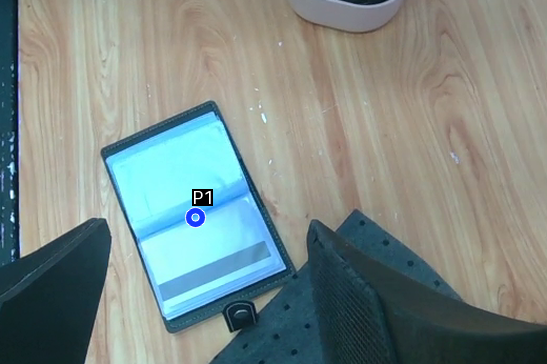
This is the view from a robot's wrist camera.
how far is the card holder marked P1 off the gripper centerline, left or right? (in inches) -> Left 0.6 in.
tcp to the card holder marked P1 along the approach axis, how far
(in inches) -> Approx. 4.6 in.
